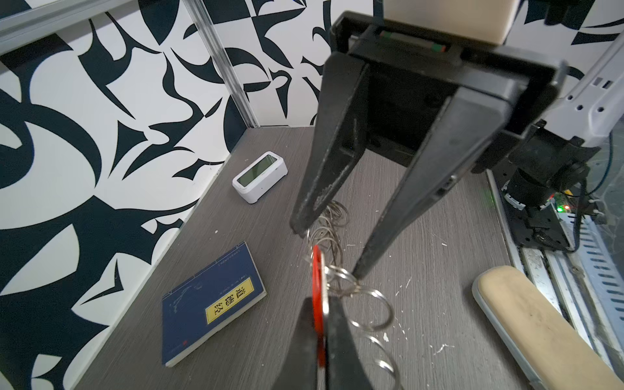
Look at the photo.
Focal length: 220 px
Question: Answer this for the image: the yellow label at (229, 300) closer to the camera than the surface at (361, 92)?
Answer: No.

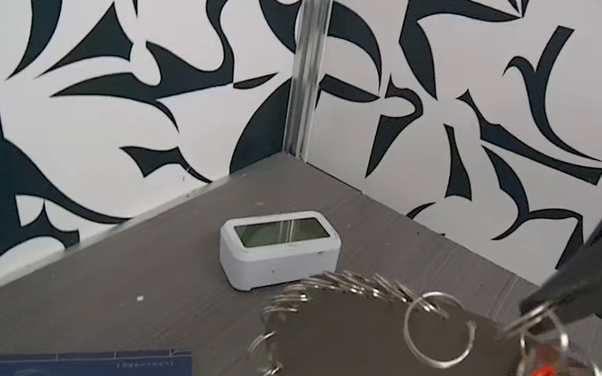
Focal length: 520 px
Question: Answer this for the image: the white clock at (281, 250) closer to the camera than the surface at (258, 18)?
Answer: Yes.

